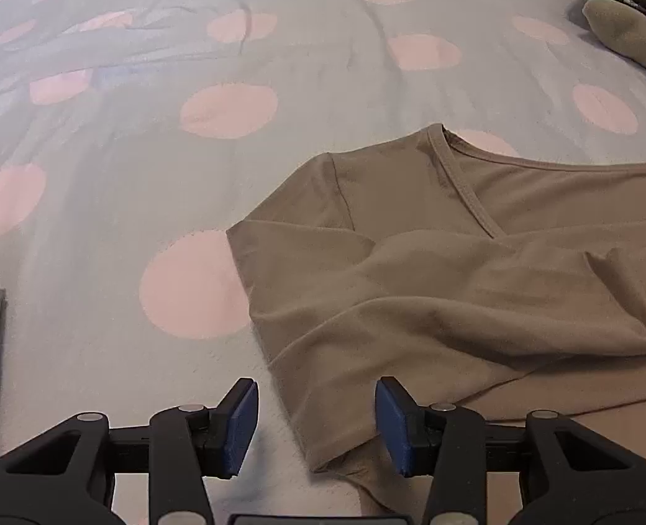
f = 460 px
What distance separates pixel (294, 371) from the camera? I'd estimate 18.8 cm.
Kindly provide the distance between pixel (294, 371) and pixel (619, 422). Somewhere around 16.6 cm.
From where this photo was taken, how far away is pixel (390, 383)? It's 13.9 cm away.
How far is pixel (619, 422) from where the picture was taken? The depth is 19.0 cm.
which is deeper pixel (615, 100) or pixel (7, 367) Pixel (615, 100), I'd say.
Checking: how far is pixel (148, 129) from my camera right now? The camera is 32.0 cm from pixel (148, 129).
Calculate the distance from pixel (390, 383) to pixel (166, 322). That's roughly 13.6 cm.
